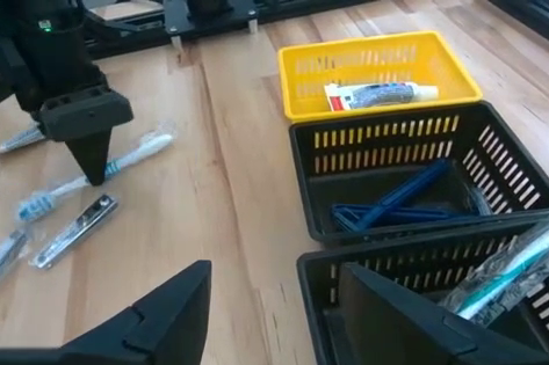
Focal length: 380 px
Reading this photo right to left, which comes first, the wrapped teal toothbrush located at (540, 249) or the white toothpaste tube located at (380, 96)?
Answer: the wrapped teal toothbrush
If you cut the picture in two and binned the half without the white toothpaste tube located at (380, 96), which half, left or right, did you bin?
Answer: left
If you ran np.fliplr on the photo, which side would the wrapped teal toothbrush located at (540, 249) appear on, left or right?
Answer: left
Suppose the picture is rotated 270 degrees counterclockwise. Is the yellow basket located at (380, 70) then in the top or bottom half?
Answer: bottom
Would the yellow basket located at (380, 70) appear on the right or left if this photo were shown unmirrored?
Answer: right
